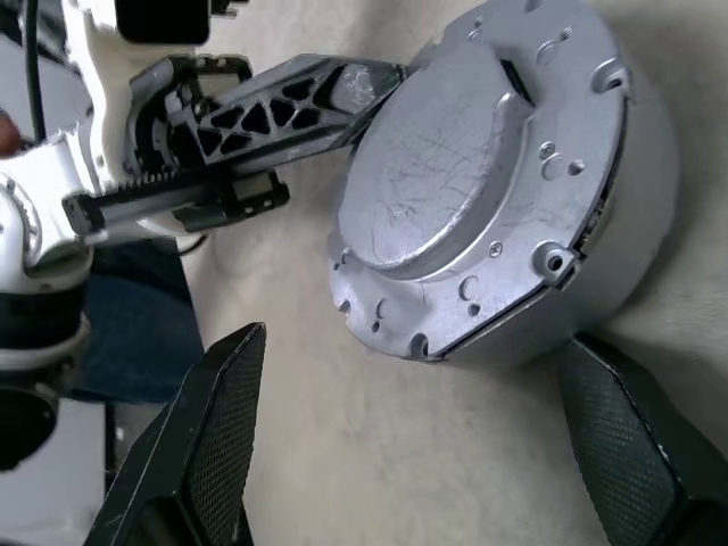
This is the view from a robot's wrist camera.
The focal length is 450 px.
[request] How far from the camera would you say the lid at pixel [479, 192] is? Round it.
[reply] ~8cm
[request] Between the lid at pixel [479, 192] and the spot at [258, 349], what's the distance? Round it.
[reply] ~5cm
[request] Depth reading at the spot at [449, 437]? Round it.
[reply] ~13cm
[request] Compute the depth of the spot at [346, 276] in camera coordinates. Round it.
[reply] ~12cm
